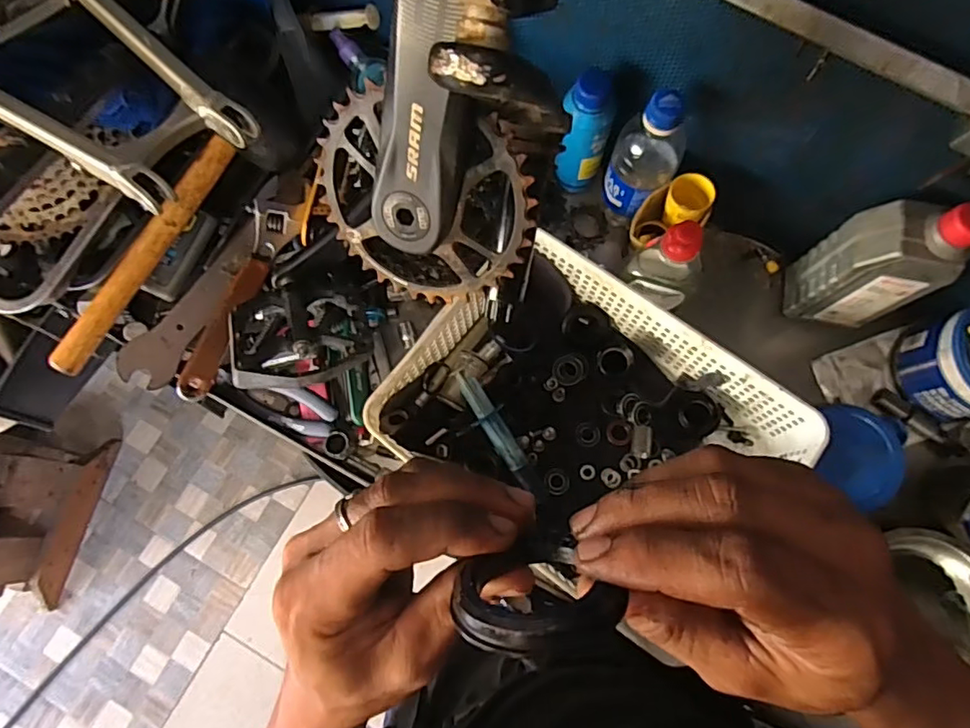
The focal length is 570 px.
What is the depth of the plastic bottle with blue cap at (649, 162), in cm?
54.3
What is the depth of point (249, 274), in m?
0.550
